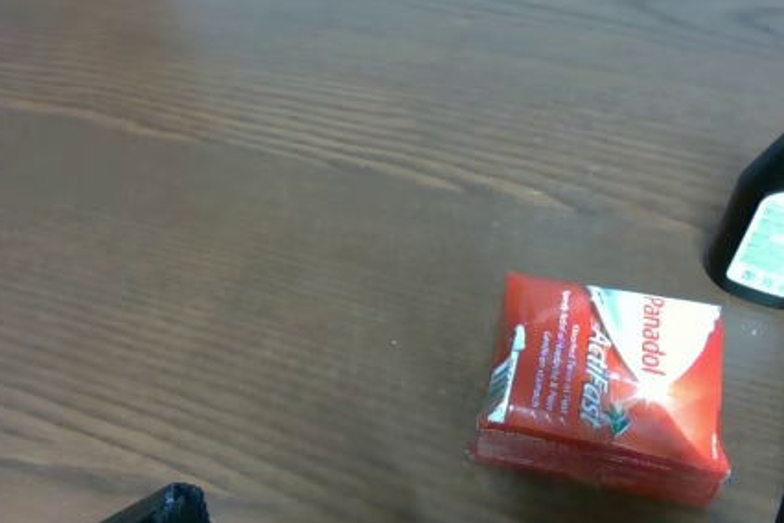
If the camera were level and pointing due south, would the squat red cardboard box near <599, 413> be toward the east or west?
West
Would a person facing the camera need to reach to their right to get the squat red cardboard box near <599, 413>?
No
